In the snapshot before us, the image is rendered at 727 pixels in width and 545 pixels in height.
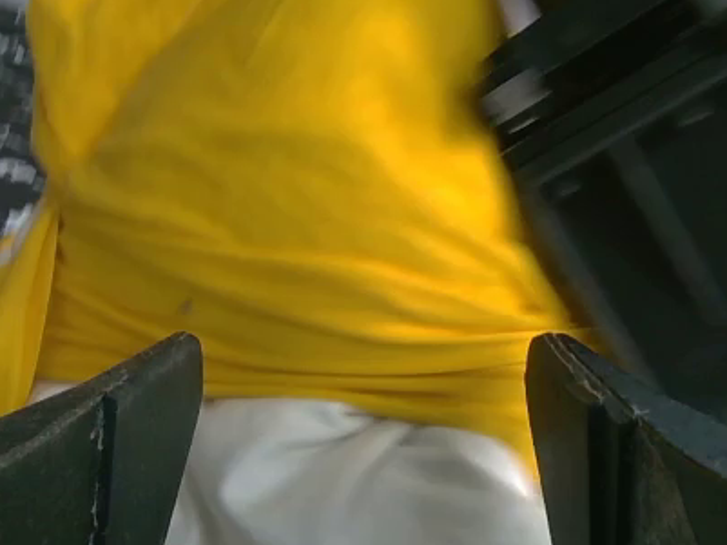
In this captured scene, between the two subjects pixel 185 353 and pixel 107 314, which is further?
pixel 107 314

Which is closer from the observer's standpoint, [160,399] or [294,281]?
[160,399]

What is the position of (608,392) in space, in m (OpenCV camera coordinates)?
(0.037, 0.018, 0.105)

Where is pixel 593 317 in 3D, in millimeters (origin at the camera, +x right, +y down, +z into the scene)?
(52, 10, 159)

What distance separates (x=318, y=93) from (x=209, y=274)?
1.80 inches

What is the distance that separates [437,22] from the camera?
0.513 feet

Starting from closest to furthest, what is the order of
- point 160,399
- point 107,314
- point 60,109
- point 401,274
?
point 160,399
point 401,274
point 107,314
point 60,109

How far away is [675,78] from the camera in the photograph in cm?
13.9

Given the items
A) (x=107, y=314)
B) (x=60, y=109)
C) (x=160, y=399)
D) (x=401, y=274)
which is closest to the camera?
(x=160, y=399)

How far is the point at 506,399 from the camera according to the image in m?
0.15

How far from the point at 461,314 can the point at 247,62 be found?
7.2 centimetres

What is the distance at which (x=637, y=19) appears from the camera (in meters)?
0.14

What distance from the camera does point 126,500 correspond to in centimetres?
10.6

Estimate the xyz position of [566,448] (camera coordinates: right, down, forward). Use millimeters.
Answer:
(34, 29, 116)

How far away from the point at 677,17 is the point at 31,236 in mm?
168

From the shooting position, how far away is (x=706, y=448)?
77mm

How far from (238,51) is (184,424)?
82 millimetres

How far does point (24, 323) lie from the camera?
0.604ft

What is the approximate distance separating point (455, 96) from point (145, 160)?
7.2cm

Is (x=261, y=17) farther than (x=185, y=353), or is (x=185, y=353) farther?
(x=261, y=17)

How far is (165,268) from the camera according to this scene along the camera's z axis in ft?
0.54

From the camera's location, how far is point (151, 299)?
0.562ft

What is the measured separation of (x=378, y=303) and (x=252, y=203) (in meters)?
0.03
